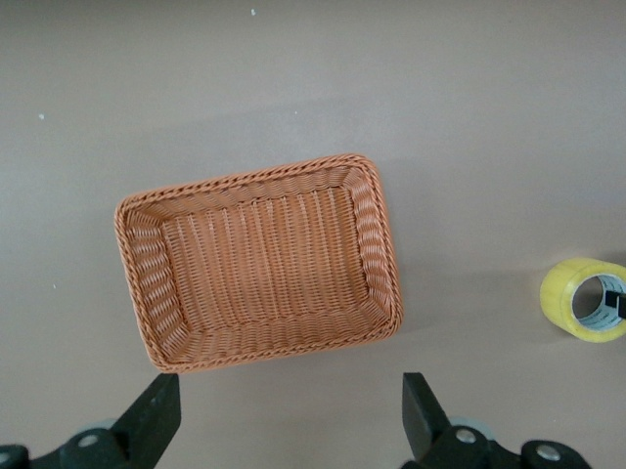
(1) Suppose the tape moved straight down the image without any sideways drift. Would it end up in the left half of the frame? Format: JSON
Solution: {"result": "no"}
(2) Of the right or left border of the picture, which does the tape sit nearer to? Format: JSON
Solution: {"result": "right"}
